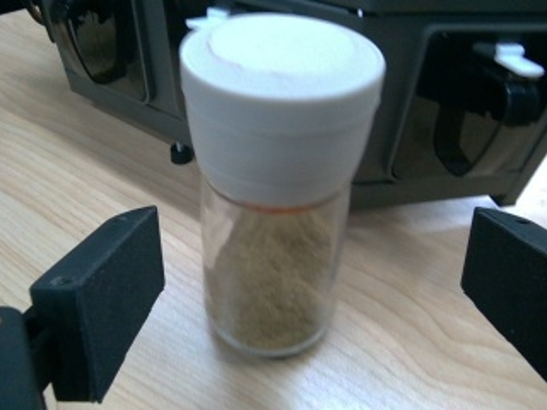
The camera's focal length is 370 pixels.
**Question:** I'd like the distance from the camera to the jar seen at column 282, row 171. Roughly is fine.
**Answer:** 9cm

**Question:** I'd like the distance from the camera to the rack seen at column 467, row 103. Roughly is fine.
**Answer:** 16cm

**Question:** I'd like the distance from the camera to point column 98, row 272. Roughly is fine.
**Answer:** 7cm

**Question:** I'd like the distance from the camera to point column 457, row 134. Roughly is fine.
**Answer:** 17cm

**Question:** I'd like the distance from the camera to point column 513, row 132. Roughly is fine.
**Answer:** 15cm

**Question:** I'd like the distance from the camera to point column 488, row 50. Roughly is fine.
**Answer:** 15cm

